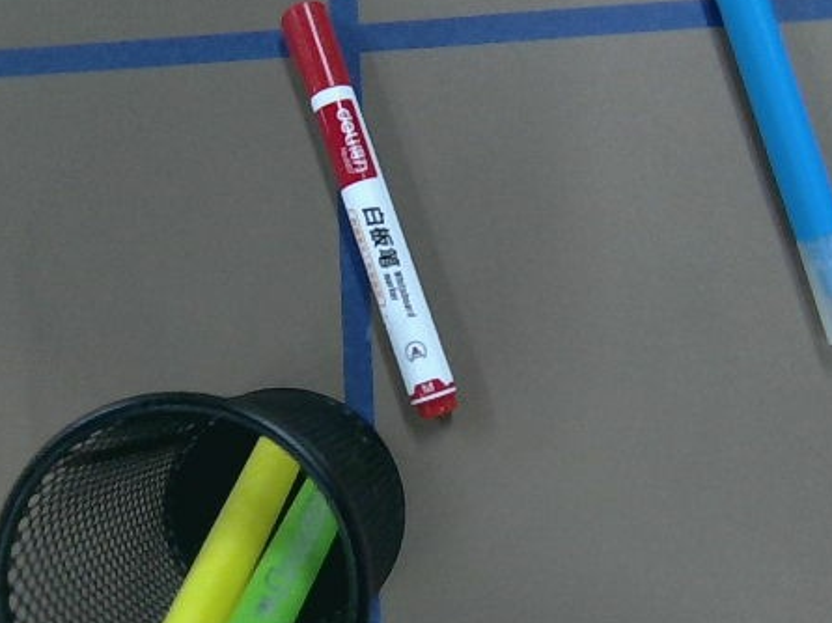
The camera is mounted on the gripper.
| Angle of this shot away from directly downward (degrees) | 6 |
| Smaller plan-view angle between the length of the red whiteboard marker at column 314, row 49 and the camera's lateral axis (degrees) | 71 |
